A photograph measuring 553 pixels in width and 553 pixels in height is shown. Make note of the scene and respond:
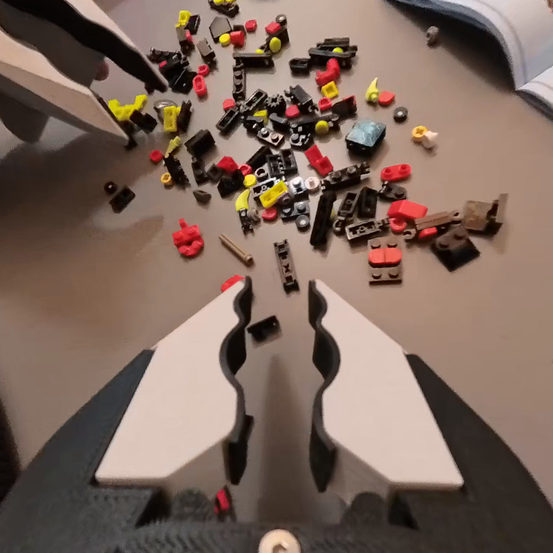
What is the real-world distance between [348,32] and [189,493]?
0.284 meters

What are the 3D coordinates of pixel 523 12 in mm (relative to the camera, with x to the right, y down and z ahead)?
(126, -133, 191)

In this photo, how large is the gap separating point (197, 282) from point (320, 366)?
4.34 inches

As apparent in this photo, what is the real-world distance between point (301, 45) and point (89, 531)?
28.7 centimetres

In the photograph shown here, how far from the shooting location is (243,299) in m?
0.121

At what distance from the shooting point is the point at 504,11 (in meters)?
0.193

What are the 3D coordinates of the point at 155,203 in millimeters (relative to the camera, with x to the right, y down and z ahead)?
(-78, -45, 231)

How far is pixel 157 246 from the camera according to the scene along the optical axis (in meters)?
0.216

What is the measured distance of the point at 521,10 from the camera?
191 mm

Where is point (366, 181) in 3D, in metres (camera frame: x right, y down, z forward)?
(0.050, -0.051, 0.199)

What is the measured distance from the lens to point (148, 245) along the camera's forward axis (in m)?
0.218

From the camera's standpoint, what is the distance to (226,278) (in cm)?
19.6

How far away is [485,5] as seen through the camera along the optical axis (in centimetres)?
19.7

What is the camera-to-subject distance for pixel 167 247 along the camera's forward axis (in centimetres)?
21.5

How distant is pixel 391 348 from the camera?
9.3 cm

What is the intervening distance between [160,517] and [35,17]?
27.2cm
